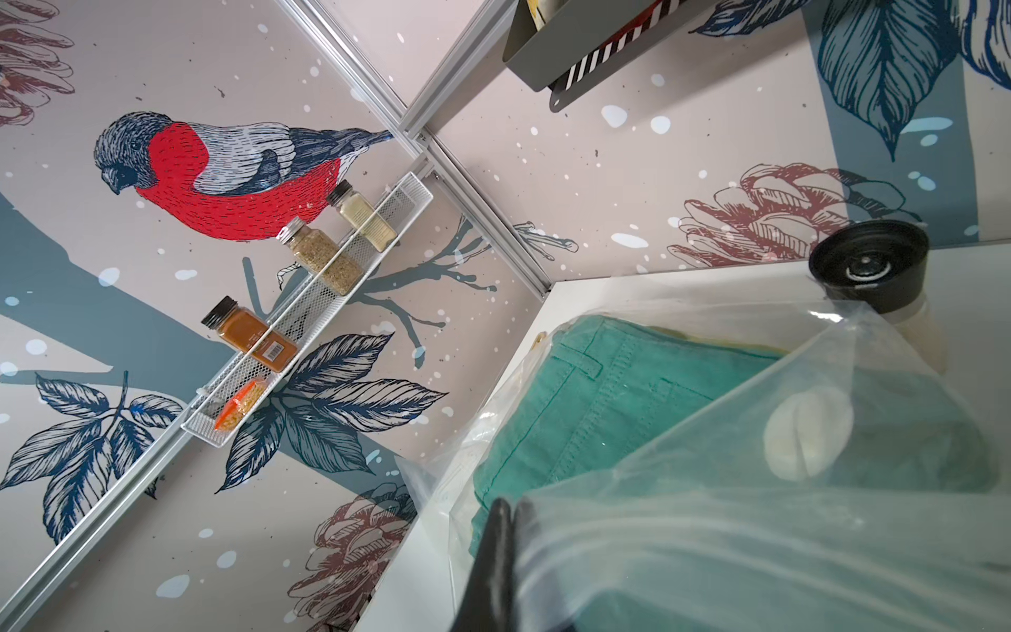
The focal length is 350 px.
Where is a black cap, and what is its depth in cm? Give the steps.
Location: (869, 264)
Opposite edges: (859, 300), (877, 220)
Apparent size = sqrt((877 - 859)**2 + (300 - 220)**2) = 82 px
Physical size ~ 6.3 cm
Distance = focal length * physical size / apparent size = 350 * 6.3 / 82 = 26.9 cm
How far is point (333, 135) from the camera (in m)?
0.619
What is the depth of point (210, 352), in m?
0.530
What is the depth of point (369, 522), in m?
0.656
